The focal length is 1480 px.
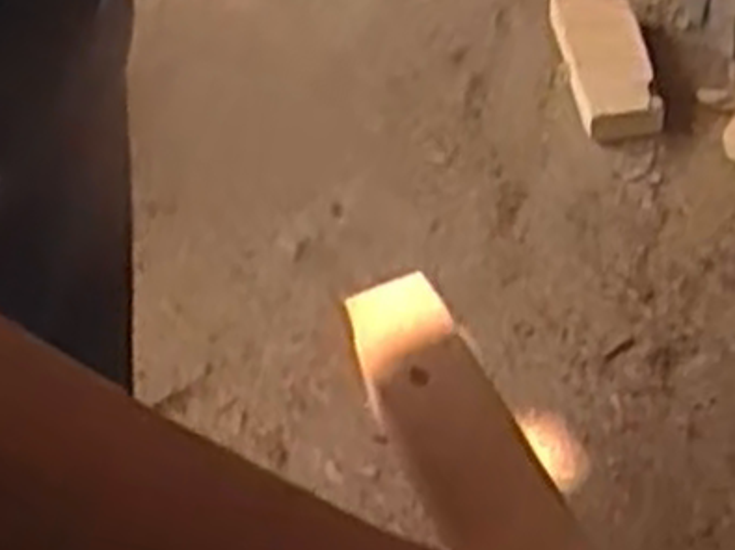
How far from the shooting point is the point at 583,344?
0.71m

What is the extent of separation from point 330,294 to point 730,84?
0.27 metres

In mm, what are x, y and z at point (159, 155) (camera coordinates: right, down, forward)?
(-117, -68, 853)

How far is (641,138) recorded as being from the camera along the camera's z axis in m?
0.80

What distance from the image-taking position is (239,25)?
916mm

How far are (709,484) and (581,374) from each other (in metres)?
0.08

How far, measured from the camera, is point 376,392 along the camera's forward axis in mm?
559

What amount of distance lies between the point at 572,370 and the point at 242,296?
0.17 metres

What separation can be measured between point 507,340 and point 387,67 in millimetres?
214

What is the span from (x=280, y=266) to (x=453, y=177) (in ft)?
0.36

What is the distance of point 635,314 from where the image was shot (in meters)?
0.73

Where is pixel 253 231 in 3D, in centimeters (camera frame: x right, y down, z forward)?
(-5.9, -2.3, 79.1)

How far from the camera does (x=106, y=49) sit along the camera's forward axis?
41.6 cm

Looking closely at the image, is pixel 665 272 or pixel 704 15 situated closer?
pixel 665 272

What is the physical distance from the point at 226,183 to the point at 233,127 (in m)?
0.05

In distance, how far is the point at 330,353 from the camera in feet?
2.40

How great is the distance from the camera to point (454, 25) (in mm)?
871

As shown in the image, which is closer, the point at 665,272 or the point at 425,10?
the point at 665,272

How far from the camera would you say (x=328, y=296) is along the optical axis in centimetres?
74.5

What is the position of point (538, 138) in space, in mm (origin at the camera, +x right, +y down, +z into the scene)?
(94, -76, 813)
